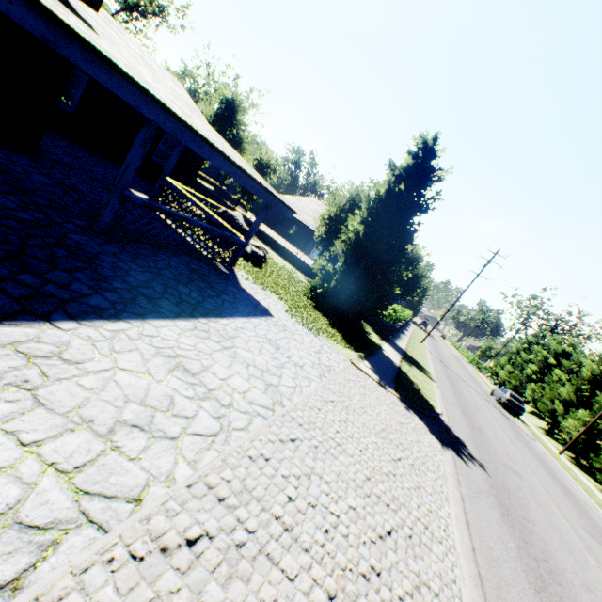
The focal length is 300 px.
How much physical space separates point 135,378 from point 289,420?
2.38 meters

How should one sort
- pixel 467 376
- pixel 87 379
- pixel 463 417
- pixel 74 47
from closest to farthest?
pixel 87 379, pixel 74 47, pixel 463 417, pixel 467 376

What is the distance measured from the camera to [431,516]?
4883 mm

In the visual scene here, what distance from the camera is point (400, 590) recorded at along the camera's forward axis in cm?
326

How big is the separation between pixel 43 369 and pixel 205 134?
5720 mm

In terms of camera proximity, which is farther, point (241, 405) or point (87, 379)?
point (241, 405)

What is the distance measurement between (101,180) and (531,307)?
77224 mm

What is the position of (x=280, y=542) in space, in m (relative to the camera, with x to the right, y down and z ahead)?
(-0.20, 2.34, 2.92)

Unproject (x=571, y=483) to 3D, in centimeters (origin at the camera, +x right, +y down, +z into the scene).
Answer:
(1446, 973, 1609)

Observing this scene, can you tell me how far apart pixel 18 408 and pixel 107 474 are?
942 millimetres

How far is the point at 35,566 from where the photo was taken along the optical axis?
1844 mm

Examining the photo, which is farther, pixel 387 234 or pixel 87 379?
pixel 387 234

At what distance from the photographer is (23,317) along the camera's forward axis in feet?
11.1

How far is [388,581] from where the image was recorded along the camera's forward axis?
3260 millimetres

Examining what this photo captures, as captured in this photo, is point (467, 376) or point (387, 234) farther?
point (467, 376)

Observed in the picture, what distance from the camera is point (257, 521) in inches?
117

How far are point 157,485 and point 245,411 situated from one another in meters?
1.75

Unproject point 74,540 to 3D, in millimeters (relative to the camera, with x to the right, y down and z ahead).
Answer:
(-1546, 1636, 2057)

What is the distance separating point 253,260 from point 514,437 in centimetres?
1783

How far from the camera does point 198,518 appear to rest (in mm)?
2662

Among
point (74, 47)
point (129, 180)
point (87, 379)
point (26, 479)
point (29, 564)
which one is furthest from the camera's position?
point (129, 180)

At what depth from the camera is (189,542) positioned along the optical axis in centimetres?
246

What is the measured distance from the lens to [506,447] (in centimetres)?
1359
